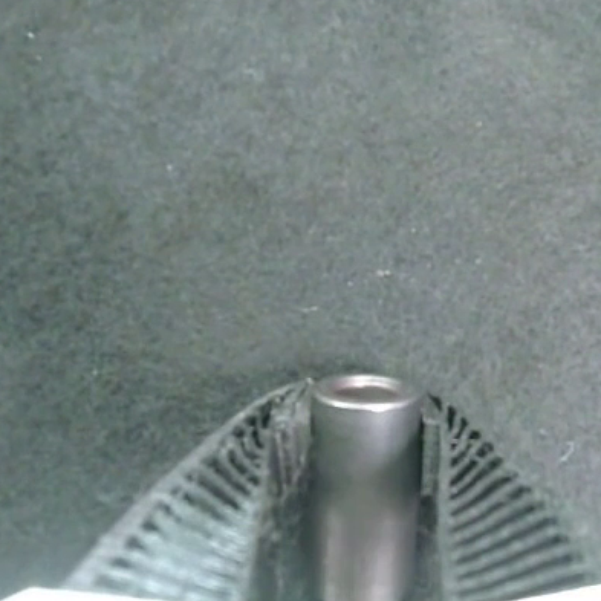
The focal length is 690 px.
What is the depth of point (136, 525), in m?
0.089
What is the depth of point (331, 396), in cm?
11.3
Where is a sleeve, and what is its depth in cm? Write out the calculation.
Position in the image: (363, 503)
Edge pixels: (315, 493), (419, 493)
Span in pixels = 419 − 315 = 104 px
Real span ≈ 1.7 cm
Depth = focal length × real span / span in pixels = 690 × 1.7 / 104 = 11.3 cm
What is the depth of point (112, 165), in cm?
14.3
